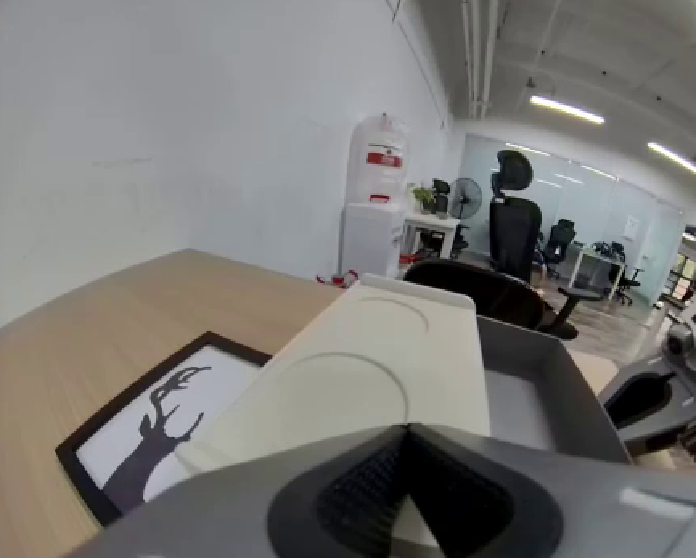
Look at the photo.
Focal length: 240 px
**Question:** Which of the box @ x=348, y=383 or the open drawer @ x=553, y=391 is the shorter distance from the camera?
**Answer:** the box

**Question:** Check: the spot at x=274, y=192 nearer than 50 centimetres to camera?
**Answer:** no

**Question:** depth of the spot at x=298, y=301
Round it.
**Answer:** 39 centimetres

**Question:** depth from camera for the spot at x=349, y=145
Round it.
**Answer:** 124 centimetres

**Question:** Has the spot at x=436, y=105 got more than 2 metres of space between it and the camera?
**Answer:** yes

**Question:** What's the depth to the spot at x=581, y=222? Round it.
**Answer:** 321 centimetres

